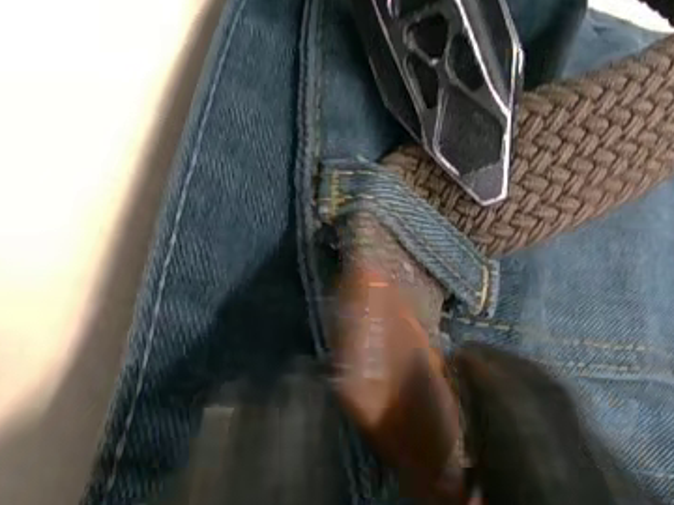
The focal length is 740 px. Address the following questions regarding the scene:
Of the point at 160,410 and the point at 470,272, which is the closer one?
the point at 160,410

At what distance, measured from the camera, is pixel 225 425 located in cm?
7.4

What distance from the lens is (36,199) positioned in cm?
12.6

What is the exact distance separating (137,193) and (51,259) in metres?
0.02

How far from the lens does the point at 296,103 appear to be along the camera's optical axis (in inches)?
5.65

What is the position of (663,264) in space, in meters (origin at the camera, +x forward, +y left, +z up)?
(0.231, -0.103, -0.004)

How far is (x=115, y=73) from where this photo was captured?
0.15m

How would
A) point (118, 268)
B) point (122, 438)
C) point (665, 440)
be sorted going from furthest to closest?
1. point (665, 440)
2. point (118, 268)
3. point (122, 438)

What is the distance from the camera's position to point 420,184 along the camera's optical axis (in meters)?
0.15

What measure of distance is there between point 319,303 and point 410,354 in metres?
0.03

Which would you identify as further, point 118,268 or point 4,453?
point 118,268

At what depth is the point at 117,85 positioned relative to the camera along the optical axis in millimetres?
148

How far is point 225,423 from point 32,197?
7.1cm

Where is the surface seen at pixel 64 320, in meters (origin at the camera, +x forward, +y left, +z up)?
(0.119, 0.045, -0.011)

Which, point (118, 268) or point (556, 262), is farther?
point (556, 262)

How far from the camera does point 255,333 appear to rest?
11.9 centimetres

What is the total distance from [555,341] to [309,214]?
81 millimetres

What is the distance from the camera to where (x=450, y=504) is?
0.284 ft

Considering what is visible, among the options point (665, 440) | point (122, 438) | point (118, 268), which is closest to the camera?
point (122, 438)

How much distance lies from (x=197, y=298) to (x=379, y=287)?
0.100ft

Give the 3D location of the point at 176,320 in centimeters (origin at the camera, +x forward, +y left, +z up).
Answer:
(11.5, 2.5, -1.1)

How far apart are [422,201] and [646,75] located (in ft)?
0.16

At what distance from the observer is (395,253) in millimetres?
128
